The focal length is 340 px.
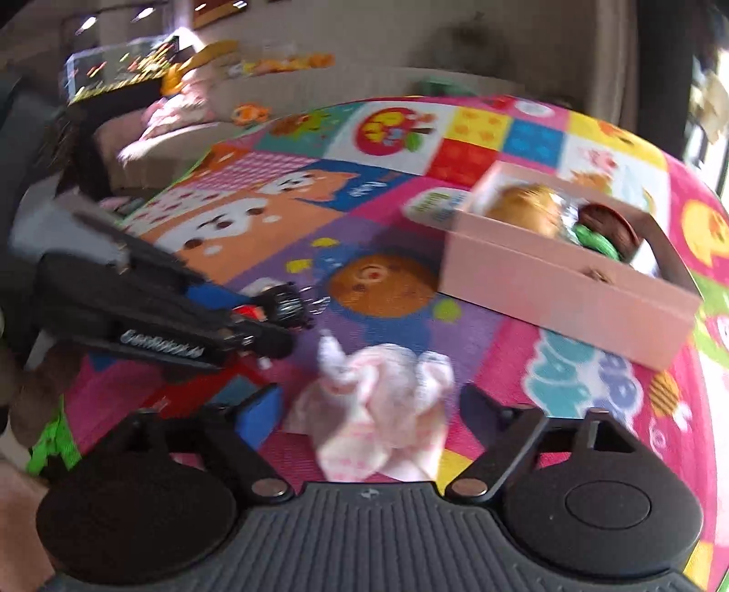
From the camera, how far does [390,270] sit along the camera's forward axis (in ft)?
0.91

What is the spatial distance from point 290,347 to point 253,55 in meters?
2.20

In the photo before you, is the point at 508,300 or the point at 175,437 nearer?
the point at 175,437

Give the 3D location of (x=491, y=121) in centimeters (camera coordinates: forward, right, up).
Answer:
(49.3, 20.9, 32.2)

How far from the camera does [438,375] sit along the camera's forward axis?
0.504ft

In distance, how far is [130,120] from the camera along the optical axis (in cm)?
153.9

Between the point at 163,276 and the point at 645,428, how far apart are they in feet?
1.01

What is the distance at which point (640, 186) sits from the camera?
37.8cm

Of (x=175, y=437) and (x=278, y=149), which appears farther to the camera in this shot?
(x=278, y=149)

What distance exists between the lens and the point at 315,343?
0.690 ft

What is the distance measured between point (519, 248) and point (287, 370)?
16.4cm

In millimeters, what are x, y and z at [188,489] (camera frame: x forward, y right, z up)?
(52, -35, -35)

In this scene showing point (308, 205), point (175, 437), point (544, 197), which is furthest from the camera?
point (308, 205)

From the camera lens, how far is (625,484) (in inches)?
1.86

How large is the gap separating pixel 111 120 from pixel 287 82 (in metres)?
1.27

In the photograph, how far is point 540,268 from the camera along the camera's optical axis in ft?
0.66

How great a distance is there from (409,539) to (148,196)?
1.73m

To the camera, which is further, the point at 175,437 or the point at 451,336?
the point at 451,336

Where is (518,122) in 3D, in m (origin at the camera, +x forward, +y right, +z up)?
(0.480, 0.255, 0.320)

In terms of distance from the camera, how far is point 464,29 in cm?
99.4

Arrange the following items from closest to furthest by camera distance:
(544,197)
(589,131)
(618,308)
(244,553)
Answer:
(244,553), (618,308), (544,197), (589,131)

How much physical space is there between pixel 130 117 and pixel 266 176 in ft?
6.60

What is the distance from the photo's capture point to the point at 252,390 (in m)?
0.18
